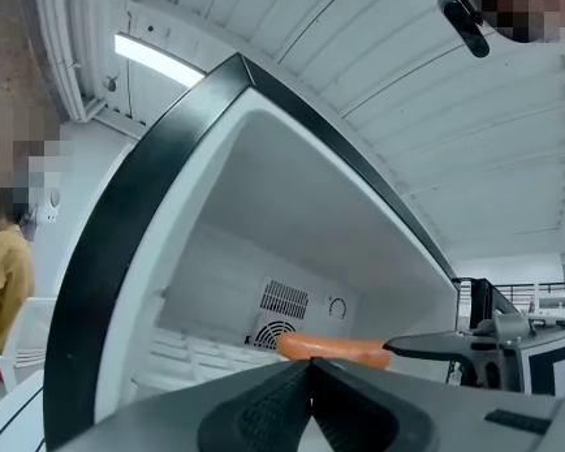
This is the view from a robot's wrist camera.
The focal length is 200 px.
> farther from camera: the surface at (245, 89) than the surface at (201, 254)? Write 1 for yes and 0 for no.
0
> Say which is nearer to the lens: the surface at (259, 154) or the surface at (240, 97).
The surface at (240, 97)
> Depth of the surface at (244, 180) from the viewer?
Approx. 15.9 cm
